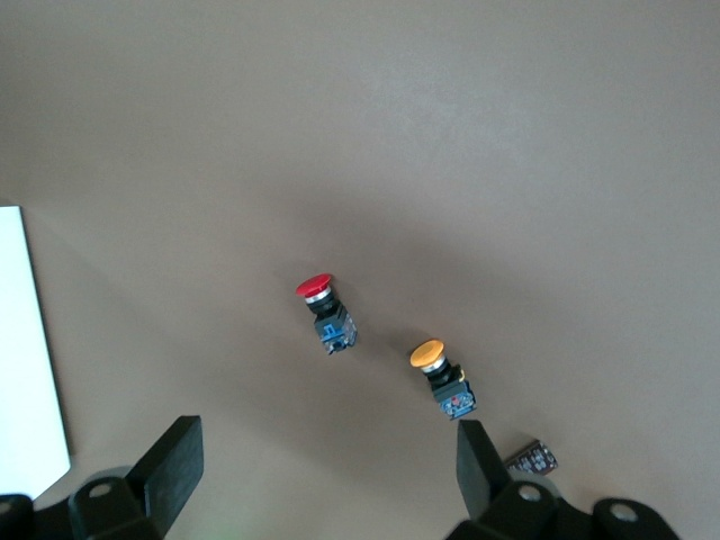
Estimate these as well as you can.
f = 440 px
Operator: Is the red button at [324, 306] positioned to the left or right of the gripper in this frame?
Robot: left
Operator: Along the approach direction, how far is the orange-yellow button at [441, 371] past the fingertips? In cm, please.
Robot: approximately 27.7 centimetres
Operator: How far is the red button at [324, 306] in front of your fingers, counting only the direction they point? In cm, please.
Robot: approximately 27.9 centimetres
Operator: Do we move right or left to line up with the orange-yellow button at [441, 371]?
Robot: right
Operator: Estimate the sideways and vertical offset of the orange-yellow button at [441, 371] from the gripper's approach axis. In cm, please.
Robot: right: 9.5 centimetres, then down: 7.6 centimetres
